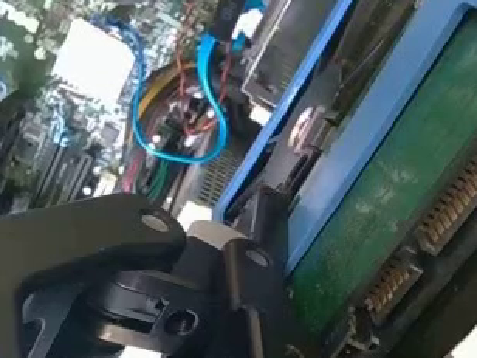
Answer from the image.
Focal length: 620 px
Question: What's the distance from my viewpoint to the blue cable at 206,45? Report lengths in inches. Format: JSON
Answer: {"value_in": 12.3}

